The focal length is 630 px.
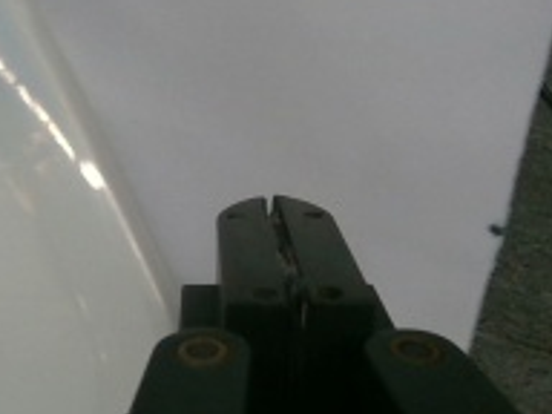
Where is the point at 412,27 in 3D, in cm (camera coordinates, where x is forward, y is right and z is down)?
(20.4, 4.3, -5.7)

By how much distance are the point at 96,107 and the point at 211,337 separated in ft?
0.434

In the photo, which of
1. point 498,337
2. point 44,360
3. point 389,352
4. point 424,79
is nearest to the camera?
point 389,352

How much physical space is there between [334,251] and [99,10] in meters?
0.138

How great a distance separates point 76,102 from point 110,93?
1.1 cm

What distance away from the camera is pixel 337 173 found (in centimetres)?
19.3

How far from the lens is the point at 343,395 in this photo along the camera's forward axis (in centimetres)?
8.2

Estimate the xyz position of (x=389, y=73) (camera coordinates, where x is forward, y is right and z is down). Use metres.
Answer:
(0.201, 0.035, -0.042)

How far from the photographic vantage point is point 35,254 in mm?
177

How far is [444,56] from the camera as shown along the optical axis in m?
0.204

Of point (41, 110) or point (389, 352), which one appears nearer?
point (389, 352)

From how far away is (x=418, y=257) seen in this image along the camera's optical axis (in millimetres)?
190

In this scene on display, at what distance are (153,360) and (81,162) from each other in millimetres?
128

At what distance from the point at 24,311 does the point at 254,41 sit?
10.8cm

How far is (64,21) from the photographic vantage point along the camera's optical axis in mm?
194

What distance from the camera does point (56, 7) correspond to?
0.637ft

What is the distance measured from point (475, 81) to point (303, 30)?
5.6 cm

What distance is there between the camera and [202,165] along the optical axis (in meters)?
0.189

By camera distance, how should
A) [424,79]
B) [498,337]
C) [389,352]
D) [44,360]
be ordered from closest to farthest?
1. [389,352]
2. [44,360]
3. [424,79]
4. [498,337]

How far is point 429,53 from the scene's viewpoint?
20.3 cm

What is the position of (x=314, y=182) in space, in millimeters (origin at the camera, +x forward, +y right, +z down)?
(192, 11, -7)

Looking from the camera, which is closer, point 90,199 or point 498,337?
point 90,199
